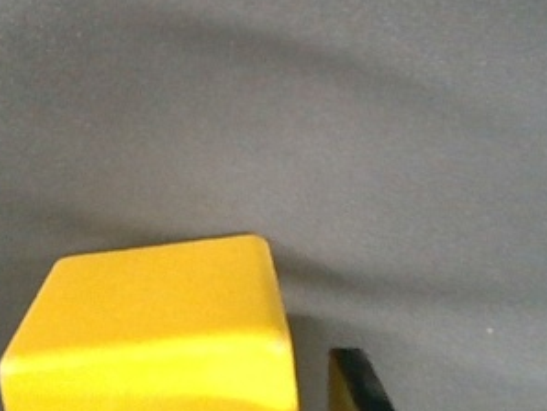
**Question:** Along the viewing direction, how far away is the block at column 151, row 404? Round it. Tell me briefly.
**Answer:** Depth: 12 cm.

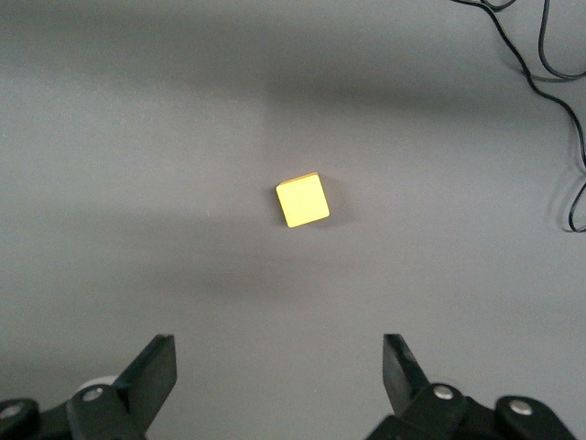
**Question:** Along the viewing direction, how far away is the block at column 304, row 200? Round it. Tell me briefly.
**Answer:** Depth: 40 cm.

